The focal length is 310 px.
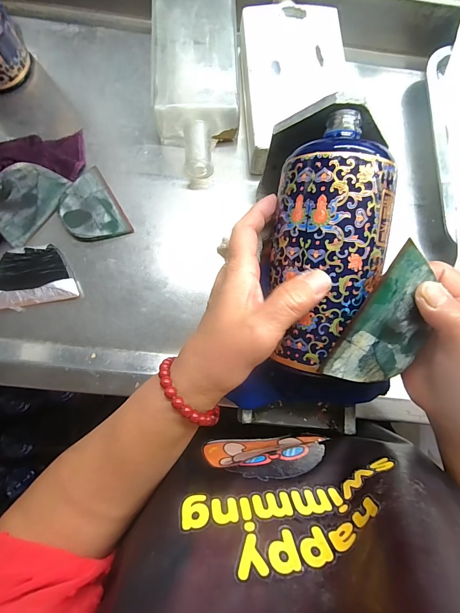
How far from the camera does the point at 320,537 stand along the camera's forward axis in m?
0.192

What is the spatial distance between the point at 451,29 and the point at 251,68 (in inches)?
10.42

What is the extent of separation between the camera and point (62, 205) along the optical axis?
32.3cm

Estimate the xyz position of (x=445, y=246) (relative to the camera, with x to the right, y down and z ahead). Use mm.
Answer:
(231, -65, 327)

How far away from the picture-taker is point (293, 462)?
0.248m

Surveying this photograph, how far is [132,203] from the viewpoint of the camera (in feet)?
1.094

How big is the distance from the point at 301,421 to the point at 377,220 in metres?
0.193

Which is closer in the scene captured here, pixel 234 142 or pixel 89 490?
pixel 89 490

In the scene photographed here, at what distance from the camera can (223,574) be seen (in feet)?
0.566

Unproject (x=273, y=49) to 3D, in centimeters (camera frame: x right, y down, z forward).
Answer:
(4.6, -27.0, 31.4)

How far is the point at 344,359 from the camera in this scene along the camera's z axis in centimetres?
20.4

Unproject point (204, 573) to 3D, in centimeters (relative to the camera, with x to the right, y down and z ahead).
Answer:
(-1.4, 14.4, 17.3)

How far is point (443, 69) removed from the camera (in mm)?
355

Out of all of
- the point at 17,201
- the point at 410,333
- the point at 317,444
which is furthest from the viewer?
the point at 17,201

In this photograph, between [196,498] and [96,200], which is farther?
[96,200]

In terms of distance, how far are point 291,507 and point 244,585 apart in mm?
56

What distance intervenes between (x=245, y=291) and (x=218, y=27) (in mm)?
309

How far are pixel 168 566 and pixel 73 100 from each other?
0.448 meters

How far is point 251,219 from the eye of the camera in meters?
0.226

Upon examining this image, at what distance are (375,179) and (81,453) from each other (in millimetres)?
275

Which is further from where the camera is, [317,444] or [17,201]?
[17,201]

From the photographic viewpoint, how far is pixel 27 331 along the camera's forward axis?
31.8 cm

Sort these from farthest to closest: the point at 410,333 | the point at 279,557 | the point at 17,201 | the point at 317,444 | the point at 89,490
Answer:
1. the point at 17,201
2. the point at 317,444
3. the point at 89,490
4. the point at 410,333
5. the point at 279,557
